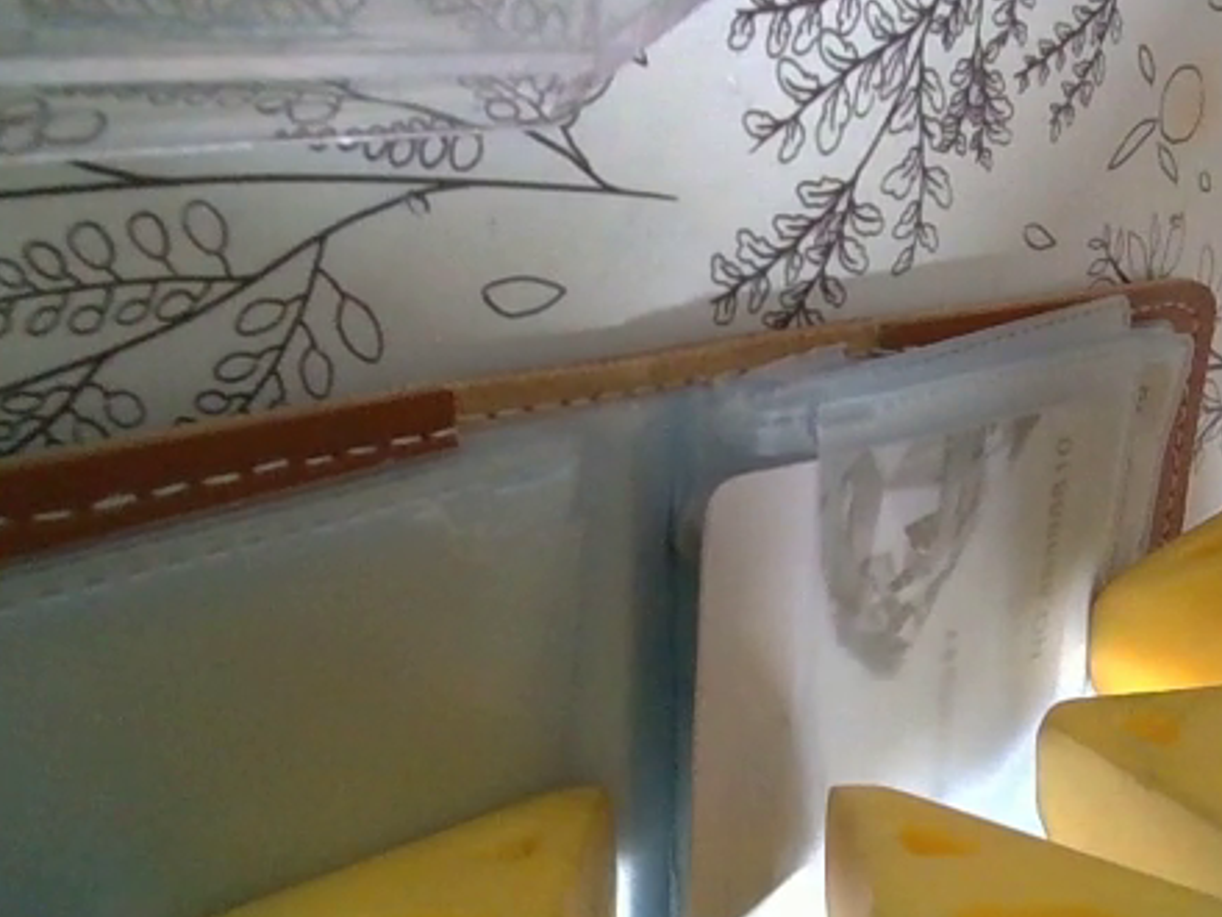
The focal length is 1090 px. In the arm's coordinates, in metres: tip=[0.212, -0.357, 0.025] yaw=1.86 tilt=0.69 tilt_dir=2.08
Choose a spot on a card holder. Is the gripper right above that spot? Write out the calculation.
Card holder: pixel (293, 643)
Where the gripper would land: (707, 822)
Gap right in the picture ~ -0.032 m
Gap up in the picture ~ 0.027 m
Picture right, in the arm's axes = (cos(yaw), sin(yaw)) = (cos(1.86), sin(1.86)) = (-0.285, 0.958)
Picture up, in the arm's axes = (-sin(yaw), cos(yaw)) = (-0.958, -0.285)
Move = gap right * picture right + gap up * picture up = -0.032 * (-0.285, 0.958) + 0.027 * (-0.958, -0.285) = (-0.017, -0.038) m
New position = tip + move = (0.212, -0.357) + (-0.017, -0.038) = (0.195, -0.395) m
Length of the move = sqrt((-0.017)**2 + (-0.038)**2) = 0.042 m
Lined up (within 0.02 m)? 0.042 >= 0.02, so no
